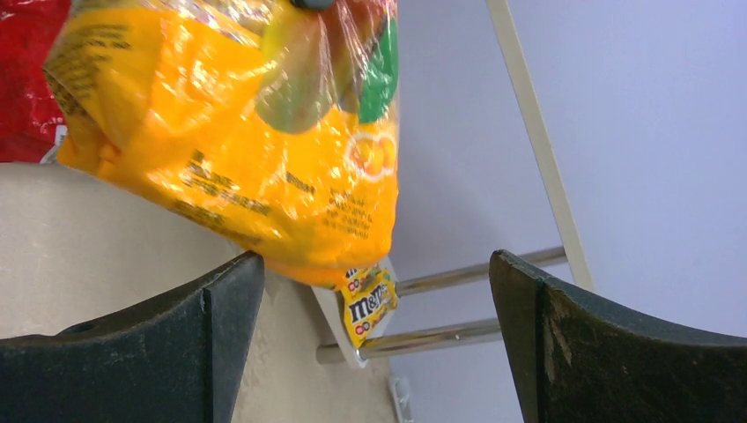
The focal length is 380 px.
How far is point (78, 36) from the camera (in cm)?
10.4
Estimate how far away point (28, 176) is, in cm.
28.2
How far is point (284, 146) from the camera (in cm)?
13.6
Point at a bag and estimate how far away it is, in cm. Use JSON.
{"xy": [238, 132], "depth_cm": 12.4}
